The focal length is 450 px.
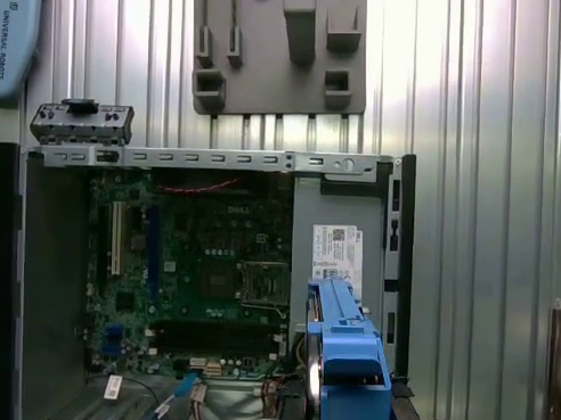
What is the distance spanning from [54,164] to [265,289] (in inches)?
9.99

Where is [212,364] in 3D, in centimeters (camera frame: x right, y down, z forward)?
(-7.9, 18.1, 52.4)

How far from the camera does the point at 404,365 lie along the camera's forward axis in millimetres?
365

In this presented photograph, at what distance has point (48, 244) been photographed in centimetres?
45.4

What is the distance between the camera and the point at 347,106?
21.26 inches

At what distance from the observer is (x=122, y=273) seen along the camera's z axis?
1.768ft

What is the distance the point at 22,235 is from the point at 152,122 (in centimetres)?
21.9

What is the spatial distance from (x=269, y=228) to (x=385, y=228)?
0.601 feet

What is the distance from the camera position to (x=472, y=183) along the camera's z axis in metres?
0.531

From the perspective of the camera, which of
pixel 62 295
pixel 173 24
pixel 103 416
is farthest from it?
pixel 173 24

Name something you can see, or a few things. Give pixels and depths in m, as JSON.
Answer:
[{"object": "disk", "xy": [348, 376], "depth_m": 0.131}]

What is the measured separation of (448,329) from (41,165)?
47.5 centimetres

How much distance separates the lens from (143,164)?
15.22 inches

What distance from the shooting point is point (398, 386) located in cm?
14.1

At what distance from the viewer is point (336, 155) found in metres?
0.374

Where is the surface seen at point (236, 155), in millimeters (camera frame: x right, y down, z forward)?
(-36, -45, 381)

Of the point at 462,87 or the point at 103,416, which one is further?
the point at 462,87

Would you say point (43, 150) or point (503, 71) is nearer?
point (43, 150)
